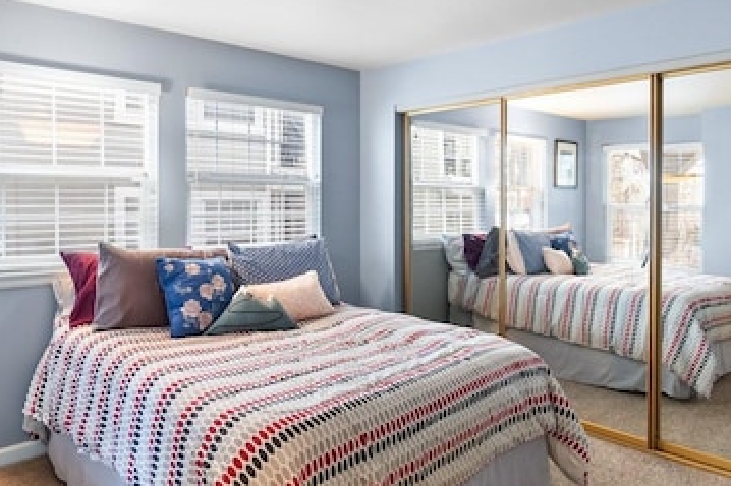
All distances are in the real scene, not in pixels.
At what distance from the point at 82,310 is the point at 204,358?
0.94 meters

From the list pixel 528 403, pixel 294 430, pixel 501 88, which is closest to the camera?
pixel 294 430

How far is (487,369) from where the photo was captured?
7.95 feet

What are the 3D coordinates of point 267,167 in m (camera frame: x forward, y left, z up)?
(4.11, 0.70, 0.54)

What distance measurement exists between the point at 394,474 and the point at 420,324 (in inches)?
43.6

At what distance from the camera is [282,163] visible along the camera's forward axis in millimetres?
4210

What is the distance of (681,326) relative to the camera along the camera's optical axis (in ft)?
10.5

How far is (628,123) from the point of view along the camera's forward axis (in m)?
3.33

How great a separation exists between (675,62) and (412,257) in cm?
220

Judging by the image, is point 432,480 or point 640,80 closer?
point 432,480

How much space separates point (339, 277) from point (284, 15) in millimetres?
2130

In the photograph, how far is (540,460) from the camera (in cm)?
262

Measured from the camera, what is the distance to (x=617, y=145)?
11.1ft

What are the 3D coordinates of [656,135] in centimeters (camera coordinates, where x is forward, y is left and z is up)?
(320, -158, 60)

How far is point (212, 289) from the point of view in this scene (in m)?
2.94

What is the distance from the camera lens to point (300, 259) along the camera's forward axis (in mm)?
3543

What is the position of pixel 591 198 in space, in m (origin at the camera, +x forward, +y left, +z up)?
(3.54, -1.34, 0.28)

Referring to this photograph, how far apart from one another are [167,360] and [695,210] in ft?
8.85

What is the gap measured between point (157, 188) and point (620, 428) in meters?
3.01

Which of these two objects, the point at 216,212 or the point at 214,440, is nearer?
the point at 214,440

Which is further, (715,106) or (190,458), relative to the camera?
(715,106)

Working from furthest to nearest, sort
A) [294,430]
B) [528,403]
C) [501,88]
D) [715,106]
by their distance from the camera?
[501,88]
[715,106]
[528,403]
[294,430]

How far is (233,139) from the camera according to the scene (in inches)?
153
